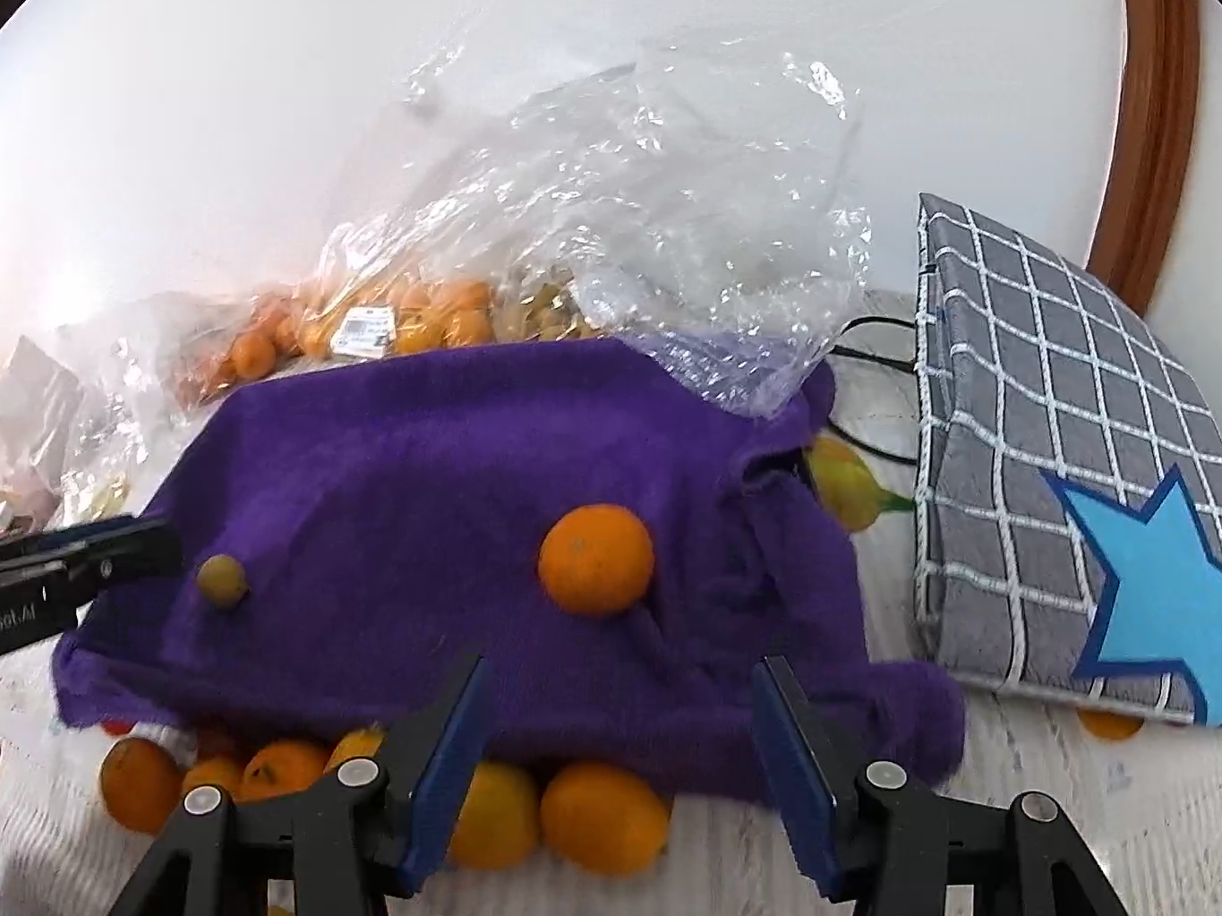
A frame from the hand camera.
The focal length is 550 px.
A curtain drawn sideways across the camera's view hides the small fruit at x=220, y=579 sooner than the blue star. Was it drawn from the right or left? left
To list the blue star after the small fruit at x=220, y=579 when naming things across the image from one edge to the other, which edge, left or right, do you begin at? left
